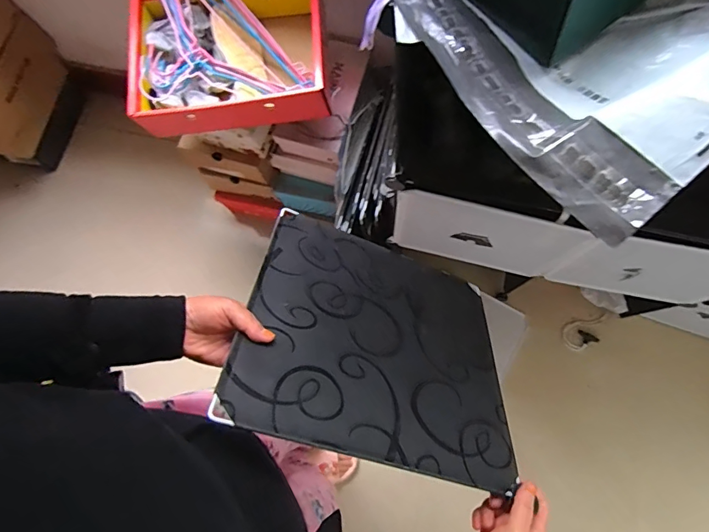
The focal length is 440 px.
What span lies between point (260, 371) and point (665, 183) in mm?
385

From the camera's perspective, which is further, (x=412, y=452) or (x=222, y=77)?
(x=222, y=77)

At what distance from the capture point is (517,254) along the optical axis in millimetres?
897

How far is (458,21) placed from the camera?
1.148ft

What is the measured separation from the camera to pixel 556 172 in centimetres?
28.7

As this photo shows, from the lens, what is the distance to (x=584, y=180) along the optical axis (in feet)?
0.926

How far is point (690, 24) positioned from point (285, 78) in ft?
2.638

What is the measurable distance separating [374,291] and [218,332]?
0.717 ft

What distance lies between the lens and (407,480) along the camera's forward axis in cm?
127.4

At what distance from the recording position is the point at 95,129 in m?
1.640

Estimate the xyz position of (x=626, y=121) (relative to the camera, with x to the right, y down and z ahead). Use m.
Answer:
(0.179, -0.095, 0.275)

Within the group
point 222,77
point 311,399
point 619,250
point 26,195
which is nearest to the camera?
point 311,399

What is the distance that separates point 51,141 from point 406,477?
162.5 centimetres

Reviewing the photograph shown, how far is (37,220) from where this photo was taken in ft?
5.727

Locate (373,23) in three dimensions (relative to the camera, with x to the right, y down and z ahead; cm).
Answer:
(1.8, -20.8, 38.0)

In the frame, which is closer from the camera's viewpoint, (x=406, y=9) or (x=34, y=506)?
(x=34, y=506)

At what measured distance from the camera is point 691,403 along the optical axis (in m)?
1.403

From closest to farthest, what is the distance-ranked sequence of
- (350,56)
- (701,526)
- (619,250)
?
(619,250)
(350,56)
(701,526)

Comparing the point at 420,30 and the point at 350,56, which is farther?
the point at 350,56

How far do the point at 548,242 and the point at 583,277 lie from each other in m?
0.215

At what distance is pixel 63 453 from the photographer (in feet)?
1.046

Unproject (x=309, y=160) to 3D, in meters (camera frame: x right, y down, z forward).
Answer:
(-0.115, -0.279, 1.184)

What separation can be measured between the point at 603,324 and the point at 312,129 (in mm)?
1052
